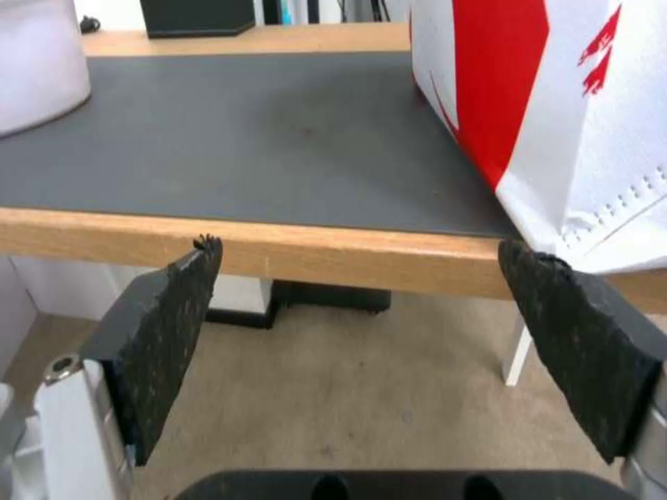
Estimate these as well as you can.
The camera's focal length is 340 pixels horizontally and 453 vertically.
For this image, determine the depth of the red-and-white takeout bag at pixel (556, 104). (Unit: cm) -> 14.3
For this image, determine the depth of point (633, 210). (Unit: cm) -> 15.5
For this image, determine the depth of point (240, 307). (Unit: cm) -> 121.9
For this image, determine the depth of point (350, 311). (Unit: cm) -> 125.5
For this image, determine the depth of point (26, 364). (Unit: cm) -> 116.6
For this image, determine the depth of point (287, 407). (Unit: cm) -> 101.8
